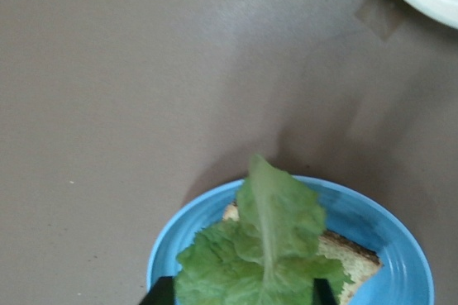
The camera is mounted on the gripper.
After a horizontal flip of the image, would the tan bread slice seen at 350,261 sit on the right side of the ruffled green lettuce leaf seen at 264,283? No.
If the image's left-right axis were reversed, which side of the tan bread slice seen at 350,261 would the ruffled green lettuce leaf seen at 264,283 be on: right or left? Right.
